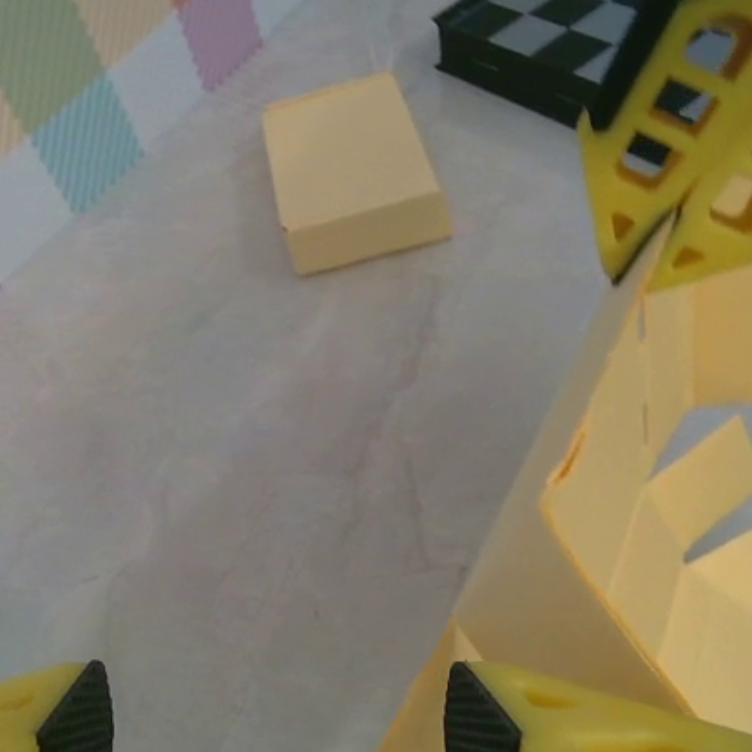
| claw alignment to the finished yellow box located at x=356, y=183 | Right: 2.2 in and up: 0.6 in. |
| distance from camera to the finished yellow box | 18.2 in. |
